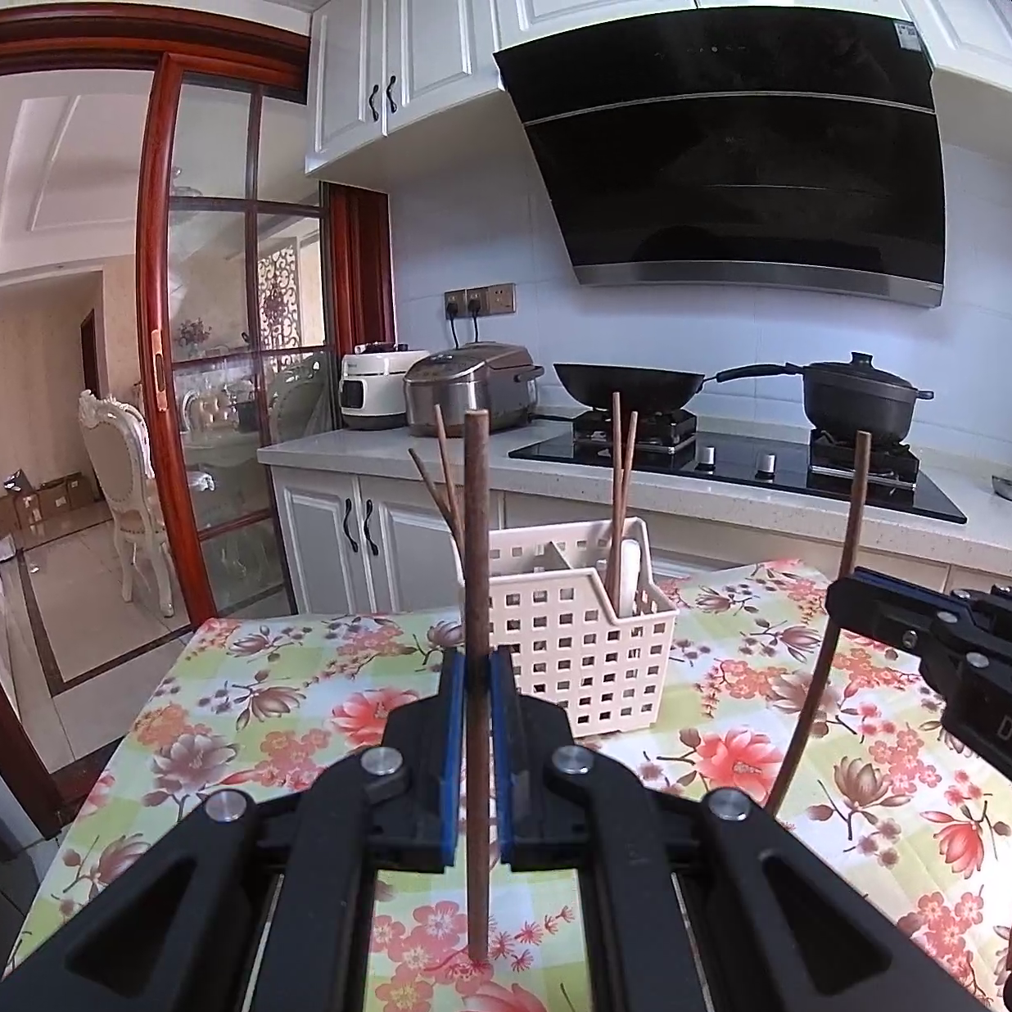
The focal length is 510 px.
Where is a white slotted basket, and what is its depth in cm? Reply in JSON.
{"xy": [577, 656], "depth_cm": 32.7}
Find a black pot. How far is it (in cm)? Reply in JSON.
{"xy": [855, 397], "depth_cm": 63.6}
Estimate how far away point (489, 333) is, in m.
1.431
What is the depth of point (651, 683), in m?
0.345
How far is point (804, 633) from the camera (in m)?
0.457
